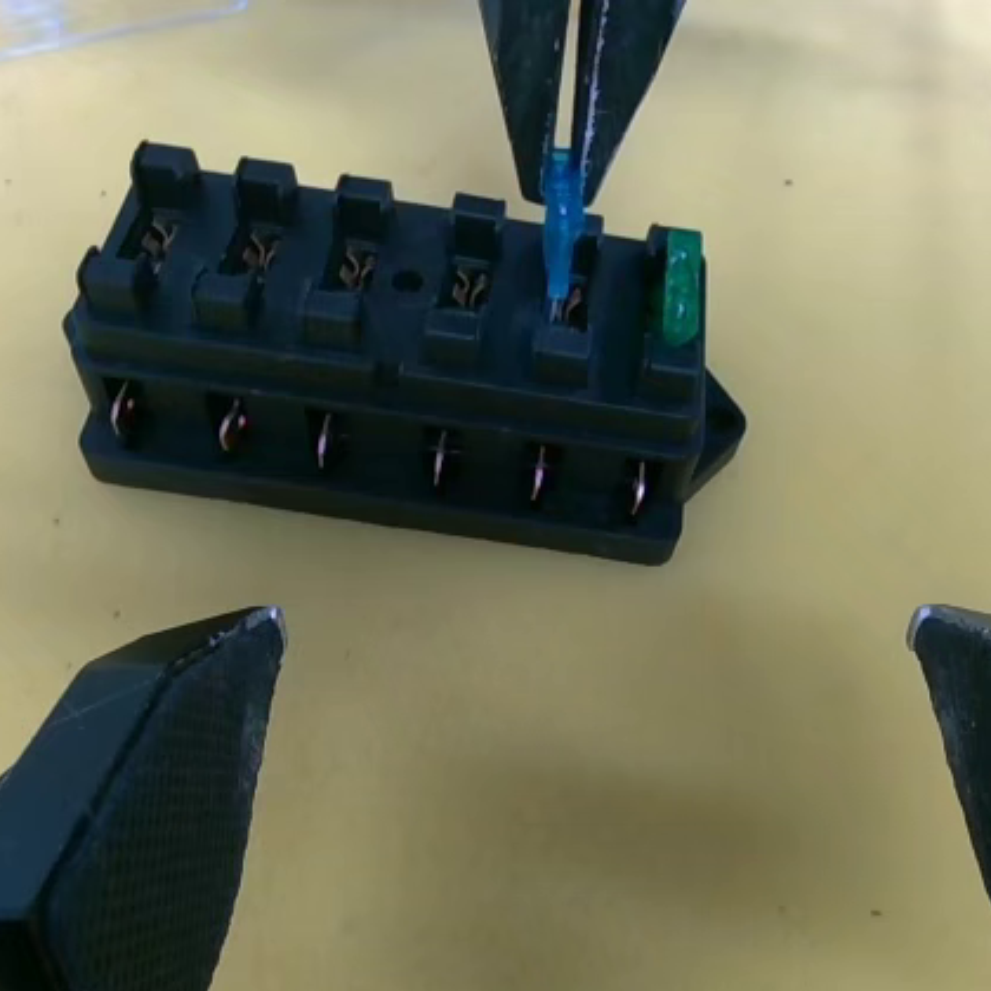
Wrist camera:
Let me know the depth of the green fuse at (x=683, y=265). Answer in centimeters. 12.9 centimeters
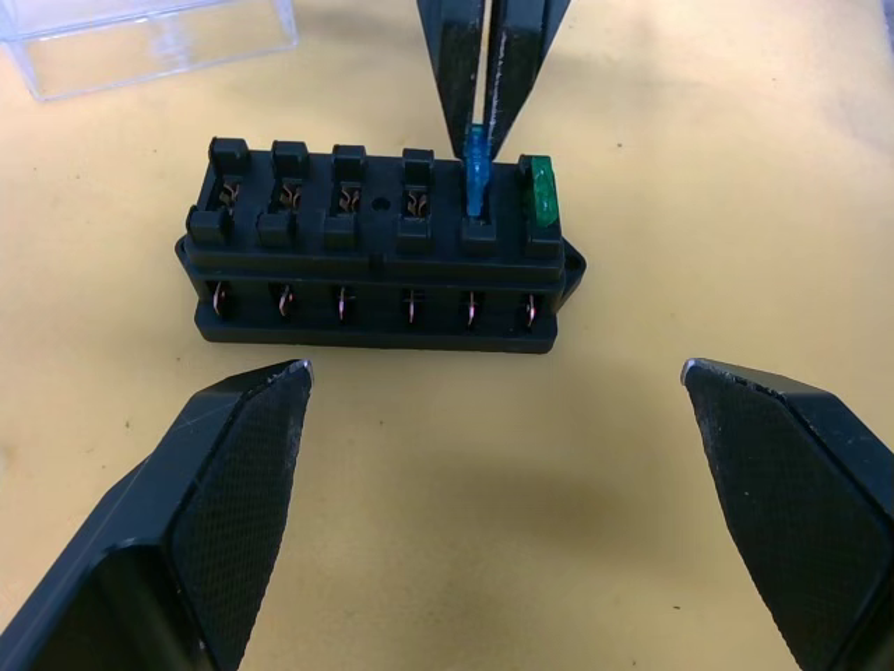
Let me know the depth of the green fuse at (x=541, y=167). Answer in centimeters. 13.2 centimeters
